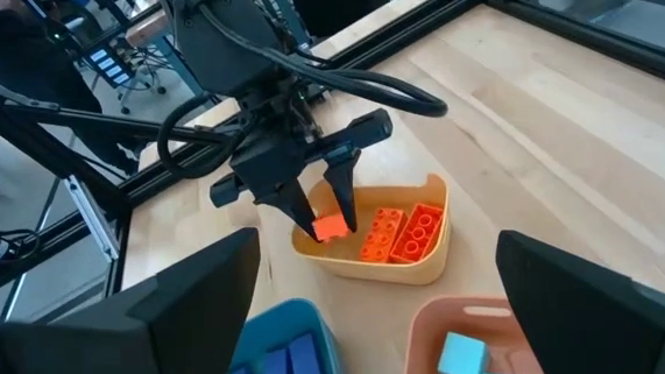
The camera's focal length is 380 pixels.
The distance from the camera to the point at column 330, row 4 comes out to 235.8 cm.
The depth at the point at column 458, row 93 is 50.7 cm.
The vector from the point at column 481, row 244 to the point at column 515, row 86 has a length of 23.4 cm.
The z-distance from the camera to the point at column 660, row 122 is 35.6 cm.
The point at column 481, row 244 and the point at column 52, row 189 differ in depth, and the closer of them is the point at column 481, row 244.
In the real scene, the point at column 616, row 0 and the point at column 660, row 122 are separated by 195.0 cm, point to point.
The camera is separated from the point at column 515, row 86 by 47.0 cm.
